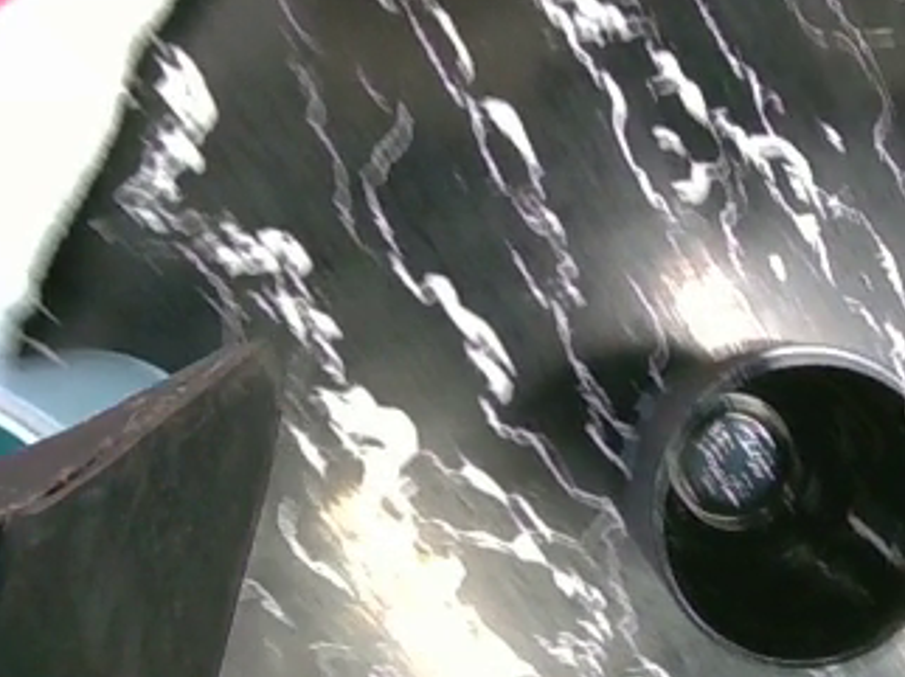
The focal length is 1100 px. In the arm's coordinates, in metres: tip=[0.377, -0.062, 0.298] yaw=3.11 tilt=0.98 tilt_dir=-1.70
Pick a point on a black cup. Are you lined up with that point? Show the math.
Black cup: pixel (777, 504)
Spot straight below the gripper: (503, 364)
Error right in the picture ≈ 0.098 m
Error up in the picture ≈ -0.049 m
Picture right, in the arm's axes = (cos(yaw), sin(yaw)) = (cos(3.11), sin(3.11)) = (-1.000, 0.032)
Picture up, in the arm's axes = (-sin(yaw), cos(yaw)) = (-0.032, -1.000)
Move = error right × picture right + error up × picture up = 0.098 × (-1.000, 0.032) + (-0.049) × (-0.032, -1.000) = (-0.096, 0.052) m
Goal = tip + move = (0.377, -0.062) + (-0.096, 0.052) = (0.281, -0.010) m
Distance to move = √((-0.096)² + 0.052²) = 0.109 m
Lined up (within 0.02 m)? 0.109 ≥ 0.02, so no
